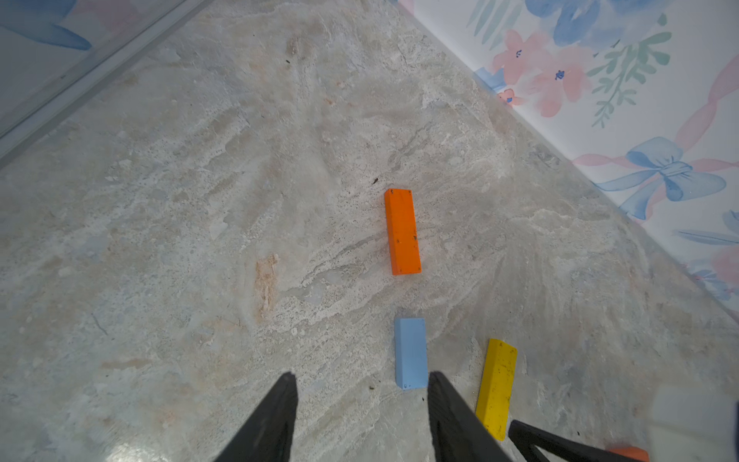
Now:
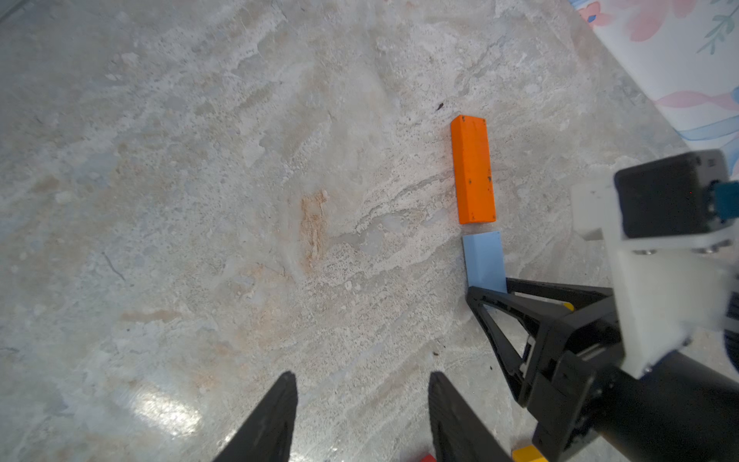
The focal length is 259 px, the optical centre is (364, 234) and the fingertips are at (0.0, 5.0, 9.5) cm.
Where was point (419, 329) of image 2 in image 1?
[357, 366]
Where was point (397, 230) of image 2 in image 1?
[338, 282]
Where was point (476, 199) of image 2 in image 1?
[403, 255]
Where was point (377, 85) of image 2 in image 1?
[322, 168]
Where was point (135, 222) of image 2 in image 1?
[119, 288]
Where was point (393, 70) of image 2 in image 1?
[336, 155]
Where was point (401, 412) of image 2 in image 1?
[340, 442]
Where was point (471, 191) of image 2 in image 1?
[399, 249]
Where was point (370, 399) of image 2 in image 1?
[311, 430]
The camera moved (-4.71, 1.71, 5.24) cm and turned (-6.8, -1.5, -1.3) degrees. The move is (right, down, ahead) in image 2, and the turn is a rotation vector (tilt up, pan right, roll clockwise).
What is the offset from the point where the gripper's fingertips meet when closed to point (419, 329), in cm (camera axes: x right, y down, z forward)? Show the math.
In image 1: (357, 366)
Lens distortion: small
Without the rotation = (357, 366) rotated by (6.8, 1.5, 1.3) degrees = (361, 329)
Parallax in x = 361 - 419 = -58 px
Pixels from centre = 361 - 364 = -3 px
Depth = (focal length * move right - pixels from centre * move ahead) / parallax = (259 * (-4.71) - (-3) * 5.24) / (-58) = (-1219.89 - (-15.72)) / (-58) = -1204.17 / (-58) = 20.8 cm
Right of the camera ≈ 4.4 cm
Down from the camera ≈ 7.1 cm
From the fingertips = (right, down, depth) - fingertips = (4.4, 7.1, 20.8) - (0.0, 5.0, 9.5) = (4.4, 2.1, 11.3) cm
Between the fingers? no
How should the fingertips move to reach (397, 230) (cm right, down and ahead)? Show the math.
In image 1: (338, 282)
Lens distortion: small
Without the rotation = (338, 282) rotated by (6.8, 1.5, 1.3) degrees = (344, 250)
Parallax in x = 344 - 397 = -53 px
Pixels from centre = 344 - 364 = -20 px
Depth = (focal length * move right - pixels from centre * move ahead) / parallax = (259 * (-4.71) - (-20) * 5.24) / (-53) = (-1219.89 - (-104.8)) / (-53) = -1115.09 / (-53) = 21.0 cm
Right of the camera = (x - centre x) * depth / focal length = (397 - 364) * 21.0 / 259 = 2.7 cm
Down from the camera = (y - centre y) * depth / focal length = (230 - 234) * 21.0 / 259 = -0.3 cm
From the fingertips = (right, down, depth) - fingertips = (2.7, -0.3, 21.0) - (0.0, 5.0, 9.5) = (2.7, -5.3, 11.5) cm
Between the fingers? no
